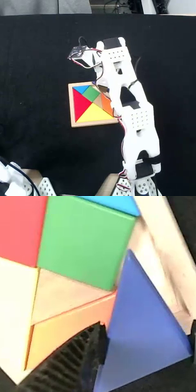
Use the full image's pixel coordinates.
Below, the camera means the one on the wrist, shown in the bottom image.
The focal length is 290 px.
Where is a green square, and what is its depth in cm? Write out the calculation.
Pixel: (85, 238)
Opposite edges: (68, 277), (94, 203)
Size in the image = sqrt((94 - 68)^2 + (277 - 203)^2) = 78 px
True size ≈ 3.5 cm
Depth = focal length * true size / size in the image = 290 * 3.5 / 78 = 13.0 cm
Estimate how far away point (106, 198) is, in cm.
11.5
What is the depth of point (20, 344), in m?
0.157
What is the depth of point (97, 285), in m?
0.130
